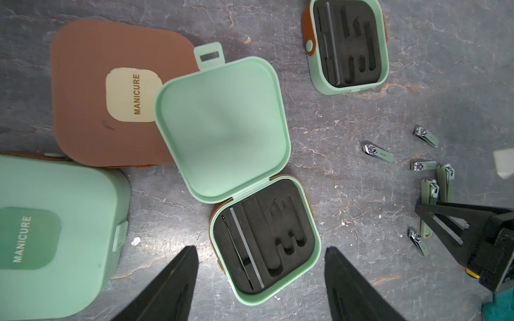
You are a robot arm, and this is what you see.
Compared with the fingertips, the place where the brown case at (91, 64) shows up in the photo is higher.
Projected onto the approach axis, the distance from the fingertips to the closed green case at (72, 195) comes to 4 centimeters.
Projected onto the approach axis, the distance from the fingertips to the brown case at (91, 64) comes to 9 centimeters.
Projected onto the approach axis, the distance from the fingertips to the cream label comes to 9 centimeters.
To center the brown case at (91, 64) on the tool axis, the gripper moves 13 centimeters left and 9 centimeters up.
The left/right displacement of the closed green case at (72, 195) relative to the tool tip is 14 centimeters left.
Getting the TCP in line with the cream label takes 10 centimeters left and 6 centimeters up.
